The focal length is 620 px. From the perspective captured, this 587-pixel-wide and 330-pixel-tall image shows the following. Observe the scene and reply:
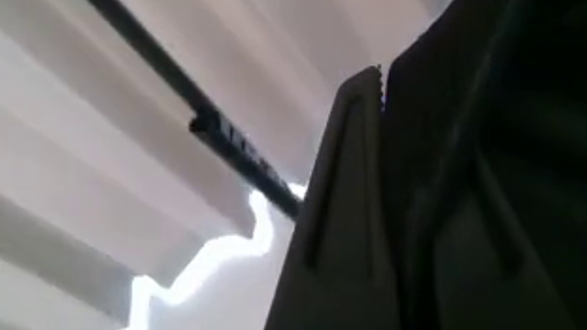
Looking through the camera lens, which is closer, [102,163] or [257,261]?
[102,163]

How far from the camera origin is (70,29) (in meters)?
0.985

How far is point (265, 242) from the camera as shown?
1.410 metres

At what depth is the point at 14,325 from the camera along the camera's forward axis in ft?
4.209

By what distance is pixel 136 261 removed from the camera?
1.321m

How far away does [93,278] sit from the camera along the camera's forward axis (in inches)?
51.58

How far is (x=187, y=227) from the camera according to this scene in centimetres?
130.8

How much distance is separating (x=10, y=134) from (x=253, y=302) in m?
0.606

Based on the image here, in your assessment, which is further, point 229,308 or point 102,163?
point 229,308

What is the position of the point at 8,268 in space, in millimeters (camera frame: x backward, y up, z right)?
(-1202, -191, -532)

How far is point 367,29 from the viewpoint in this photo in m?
1.204

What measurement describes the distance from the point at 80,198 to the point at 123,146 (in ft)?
0.452

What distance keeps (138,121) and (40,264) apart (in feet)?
1.175

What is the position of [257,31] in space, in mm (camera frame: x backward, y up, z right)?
(-1120, 248, -66)

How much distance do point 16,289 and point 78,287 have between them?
0.393ft

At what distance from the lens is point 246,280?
140.0 cm

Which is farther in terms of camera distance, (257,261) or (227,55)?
(257,261)

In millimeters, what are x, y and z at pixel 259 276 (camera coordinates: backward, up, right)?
(-1386, -242, -73)

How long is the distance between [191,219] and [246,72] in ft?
1.107

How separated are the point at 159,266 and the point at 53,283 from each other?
0.208m

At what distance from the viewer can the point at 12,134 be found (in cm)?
103.3
